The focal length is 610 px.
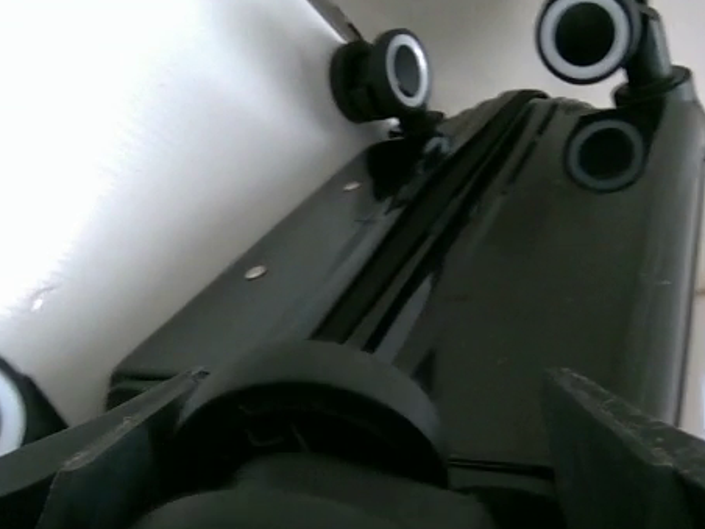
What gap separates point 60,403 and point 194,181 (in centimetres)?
12.6

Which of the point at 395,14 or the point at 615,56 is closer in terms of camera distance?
the point at 615,56

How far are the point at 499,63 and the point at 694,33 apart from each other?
14.0 centimetres

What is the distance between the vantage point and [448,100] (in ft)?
1.754

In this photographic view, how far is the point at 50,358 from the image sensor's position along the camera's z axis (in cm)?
24.8

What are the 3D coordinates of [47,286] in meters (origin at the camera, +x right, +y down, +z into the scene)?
(-0.122, 0.009, 0.250)

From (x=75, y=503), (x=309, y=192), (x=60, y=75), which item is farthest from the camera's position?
(x=309, y=192)

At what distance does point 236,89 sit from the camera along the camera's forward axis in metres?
0.350

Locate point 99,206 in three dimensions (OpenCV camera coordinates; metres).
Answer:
(-0.110, -0.024, 0.273)

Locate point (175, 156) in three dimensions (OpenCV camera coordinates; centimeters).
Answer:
(-8.7, -5.2, 31.0)

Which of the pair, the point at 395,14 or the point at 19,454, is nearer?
the point at 19,454

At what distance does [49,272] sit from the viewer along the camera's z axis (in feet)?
0.826

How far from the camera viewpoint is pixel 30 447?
3.80 inches

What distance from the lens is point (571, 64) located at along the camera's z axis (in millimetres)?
296

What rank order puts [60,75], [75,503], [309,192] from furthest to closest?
[309,192]
[60,75]
[75,503]

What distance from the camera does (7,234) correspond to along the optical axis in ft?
0.787

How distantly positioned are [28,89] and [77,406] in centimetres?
12.9

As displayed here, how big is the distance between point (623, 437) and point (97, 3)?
28.6cm

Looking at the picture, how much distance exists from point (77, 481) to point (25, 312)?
0.586ft

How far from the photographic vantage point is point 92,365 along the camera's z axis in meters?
0.262

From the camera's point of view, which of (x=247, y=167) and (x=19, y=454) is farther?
(x=247, y=167)

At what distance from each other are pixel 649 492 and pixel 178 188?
0.272 meters

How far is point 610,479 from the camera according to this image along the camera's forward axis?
0.316ft
